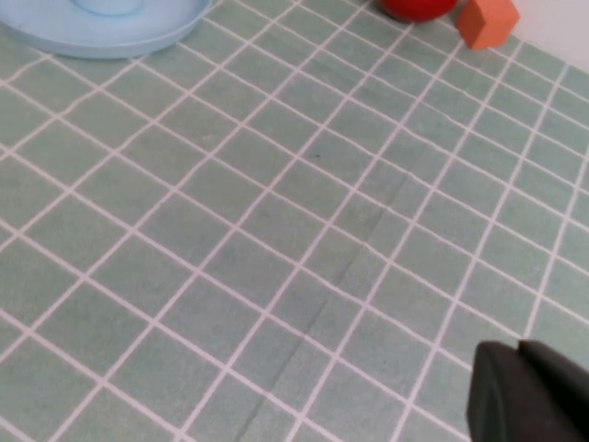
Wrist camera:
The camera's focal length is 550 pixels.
Compare the depth of the spot at pixel (178, 389) and the orange cube near (489, 19). Which is farther?
Answer:
the orange cube near (489, 19)
Taking depth into account, what's the distance between the orange cube near (489, 19) and the spot at pixel (525, 381)? I need it in m.
Answer:
approx. 0.456 m
How far away does the spot at pixel (525, 381) sit from the point where this was shot? I need it in m.
Answer:
approx. 0.095 m
Tell me the distance from the viewpoint to the spot at pixel (285, 161). I need it in m.
Answer:
approx. 0.382 m
Which object lies further away from the lens, the spot at pixel (563, 320) or the spot at pixel (418, 53)?
Answer:
the spot at pixel (418, 53)
Could you check if the spot at pixel (105, 41) is closer to the camera than 0.2 m?
Answer:
no
What's the depth of the spot at pixel (91, 300) in this frame? I need it in m.
Answer:
approx. 0.296 m
what is distance between the spot at pixel (91, 300) and the spot at pixel (285, 161)
I need it in m.
Answer:
approx. 0.158 m
